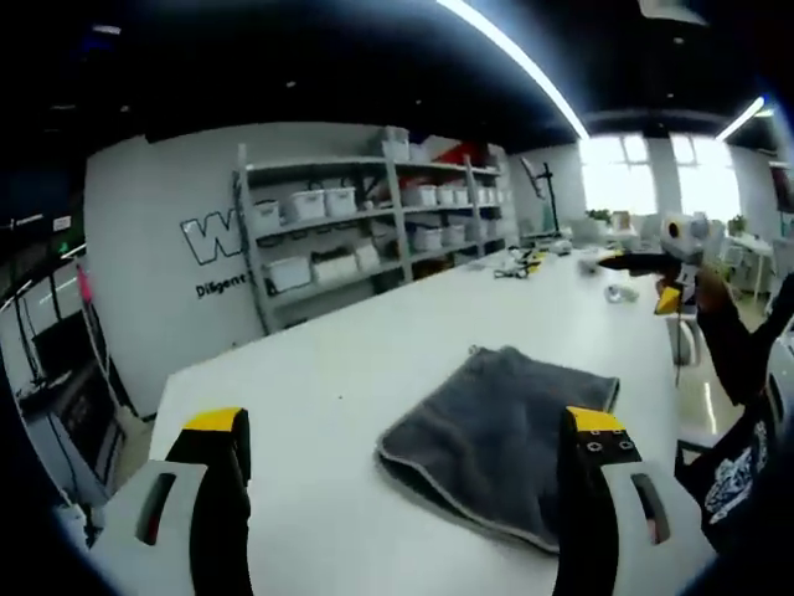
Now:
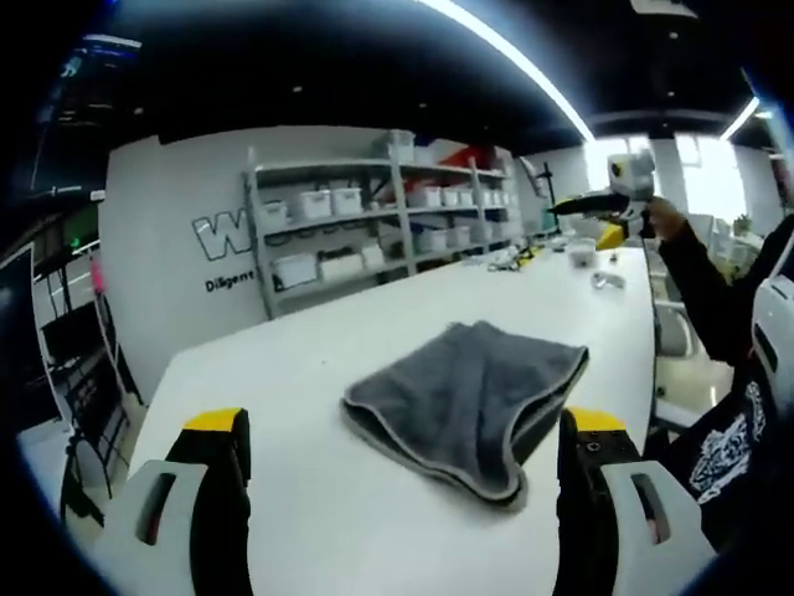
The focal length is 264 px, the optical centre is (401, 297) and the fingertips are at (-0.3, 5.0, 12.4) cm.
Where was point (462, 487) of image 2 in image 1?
[528, 546]
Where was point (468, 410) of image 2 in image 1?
[523, 465]
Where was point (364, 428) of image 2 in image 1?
[409, 488]
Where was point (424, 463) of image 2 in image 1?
[487, 525]
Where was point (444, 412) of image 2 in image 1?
[496, 465]
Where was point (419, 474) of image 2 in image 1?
[482, 535]
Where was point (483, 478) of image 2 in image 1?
[549, 536]
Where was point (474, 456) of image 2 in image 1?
[539, 516]
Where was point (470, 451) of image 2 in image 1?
[534, 511]
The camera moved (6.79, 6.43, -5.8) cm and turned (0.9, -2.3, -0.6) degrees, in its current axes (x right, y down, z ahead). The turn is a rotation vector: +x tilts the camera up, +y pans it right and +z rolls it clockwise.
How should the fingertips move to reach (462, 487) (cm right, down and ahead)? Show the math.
Same point in image 1: (528, 546)
Lens distortion: too large to triangulate
Depth by eye ≈ 18.8 cm
Right of the camera ≈ 5.5 cm
Down from the camera ≈ 17.1 cm
From the fingertips = (right, down, depth) − fingertips = (5.5, 17.1, 18.8) − (-0.3, 5.0, 12.4) = (5.8, 12.1, 6.4) cm
Between the fingers? no
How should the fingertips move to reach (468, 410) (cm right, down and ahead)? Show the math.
Same point in image 1: (523, 465)
Lens distortion: too large to triangulate
Depth by eye ≈ 28.2 cm
Right of the camera ≈ 7.8 cm
Down from the camera ≈ 13.2 cm
From the fingertips = (right, down, depth) − fingertips = (7.8, 13.2, 28.2) − (-0.3, 5.0, 12.4) = (8.1, 8.2, 15.8) cm
Between the fingers? no
